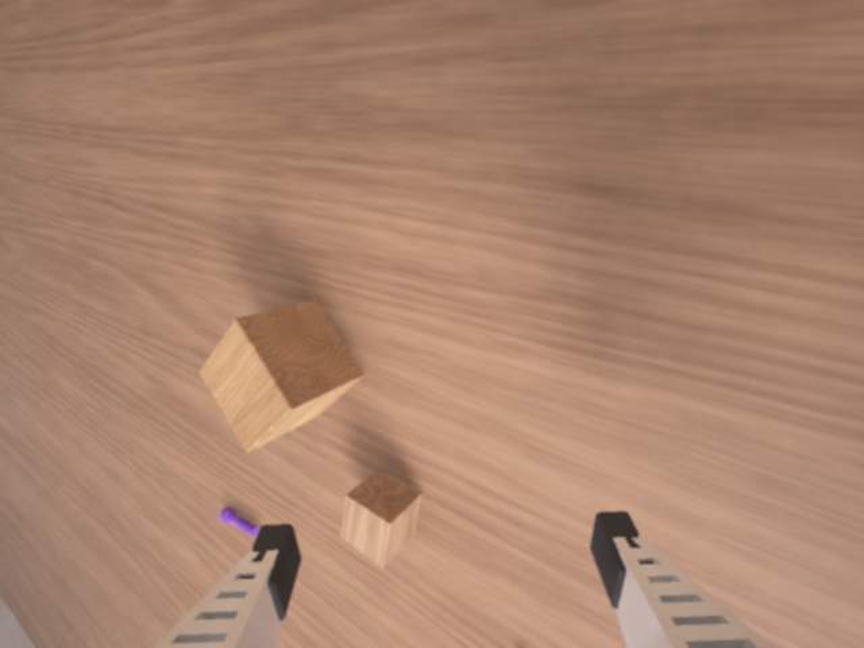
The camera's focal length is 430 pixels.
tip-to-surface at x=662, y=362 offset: Right: 6.8 centimetres, up: 3.4 centimetres and forward: 3.4 centimetres.
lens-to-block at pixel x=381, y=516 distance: 18.2 centimetres.
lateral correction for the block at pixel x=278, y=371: Left.
